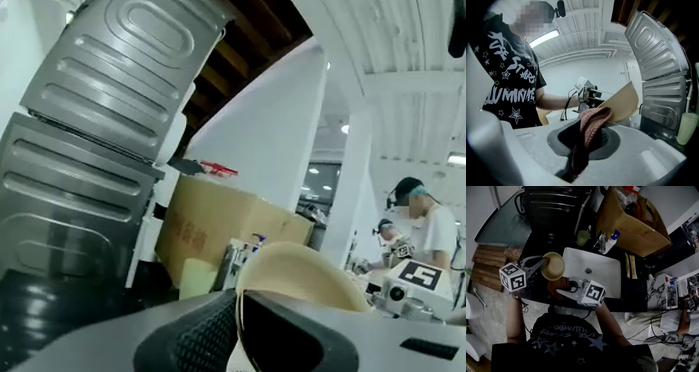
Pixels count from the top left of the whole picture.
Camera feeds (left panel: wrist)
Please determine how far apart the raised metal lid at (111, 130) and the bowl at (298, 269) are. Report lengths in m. 0.612 m
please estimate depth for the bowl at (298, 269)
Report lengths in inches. 5.3 in
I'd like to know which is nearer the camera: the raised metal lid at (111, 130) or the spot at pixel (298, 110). the raised metal lid at (111, 130)
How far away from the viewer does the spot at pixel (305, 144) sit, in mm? 1190 mm
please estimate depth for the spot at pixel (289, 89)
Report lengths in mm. 1489 mm
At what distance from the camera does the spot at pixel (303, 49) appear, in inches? 60.0 in
